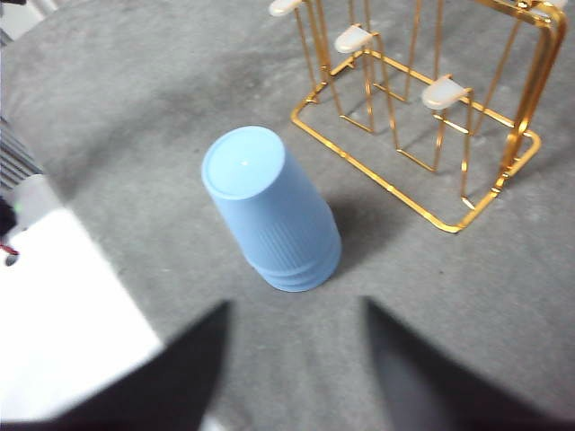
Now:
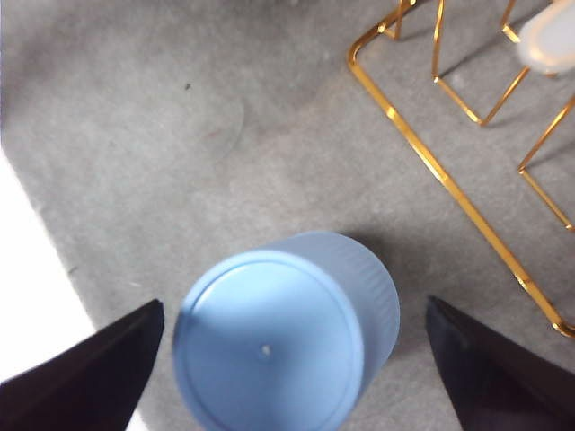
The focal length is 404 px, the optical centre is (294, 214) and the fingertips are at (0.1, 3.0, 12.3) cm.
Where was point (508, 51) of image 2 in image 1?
[380, 96]
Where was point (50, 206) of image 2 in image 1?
[105, 236]
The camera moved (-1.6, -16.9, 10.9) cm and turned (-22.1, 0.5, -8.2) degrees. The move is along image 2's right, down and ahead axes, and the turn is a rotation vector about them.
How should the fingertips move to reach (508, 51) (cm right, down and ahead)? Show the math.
In image 1: (380, 96)
Lens distortion: small
With the camera's turn undone = (380, 96) rotated by (22.1, -0.5, 8.2) degrees = (427, -87)
Shift in y = -87 − 51 = -138 px
Pixels from centre = -87 − 214 = -301 px
Depth = (focal length × move down − pixels from centre × move ahead) / shift = (404 × (-16.9) − (-301) × 10.9) / (-138) = (-6827.6 − (-3280.9)) / (-138) = -3546.7 / (-138) = 25.7 cm
Right of the camera = (x − centre x) × depth / focal length = (508 − 294) × 25.7 / 404 = 13.6 cm
Down from the camera = (y − centre y) × depth / focal length = (51 − 214) × 25.7 / 404 = -10.4 cm
From the fingertips = (right, down, depth) − fingertips = (13.6, -10.4, 25.7) − (0.1, 3.0, 12.3) = (13.5, -13.4, 13.4) cm
Between the fingers? no
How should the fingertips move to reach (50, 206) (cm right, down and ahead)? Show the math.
In image 1: (105, 236)
Lens distortion: small
With the camera's turn undone = (105, 236) rotated by (22.1, -0.5, 8.2) degrees = (98, 45)
Shift in y = 45 − 206 = -161 px
Pixels from centre = 45 − 214 = -169 px
Depth = (focal length × move down − pixels from centre × move ahead) / shift = (404 × (-16.9) − (-169) × 10.9) / (-161) = (-6827.6 − (-1842.1)) / (-161) = -4985.5 / (-161) = 31.0 cm
Right of the camera = (x − centre x) × depth / focal length = (50 − 294) × 31.0 / 404 = -18.7 cm
Down from the camera = (y − centre y) × depth / focal length = (206 − 214) × 31.0 / 404 = -0.6 cm
From the fingertips = (right, down, depth) − fingertips = (-18.7, -0.6, 31.0) − (0.1, 3.0, 12.3) = (-18.8, -3.6, 18.7) cm
Between the fingers? no
